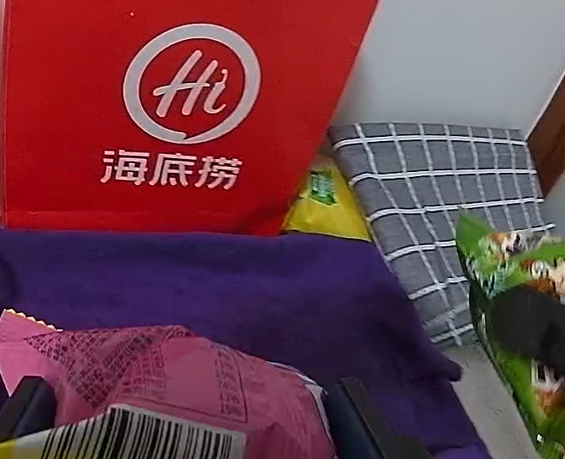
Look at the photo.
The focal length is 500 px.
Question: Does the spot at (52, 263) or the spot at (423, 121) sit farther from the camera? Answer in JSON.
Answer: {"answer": "spot at (423, 121)"}

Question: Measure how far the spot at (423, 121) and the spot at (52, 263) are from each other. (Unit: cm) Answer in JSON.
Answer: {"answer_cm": 43.1}

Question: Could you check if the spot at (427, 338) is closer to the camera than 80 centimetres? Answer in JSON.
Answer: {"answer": true}

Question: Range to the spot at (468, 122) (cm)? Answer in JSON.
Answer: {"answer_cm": 59.7}

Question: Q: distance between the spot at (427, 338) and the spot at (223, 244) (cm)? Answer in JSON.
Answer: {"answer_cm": 17.6}

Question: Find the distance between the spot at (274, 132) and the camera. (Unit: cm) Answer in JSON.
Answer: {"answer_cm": 33.8}

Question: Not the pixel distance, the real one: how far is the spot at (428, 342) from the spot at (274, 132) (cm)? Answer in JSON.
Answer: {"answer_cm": 19.8}

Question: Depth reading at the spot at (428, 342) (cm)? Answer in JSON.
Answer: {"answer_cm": 37.6}

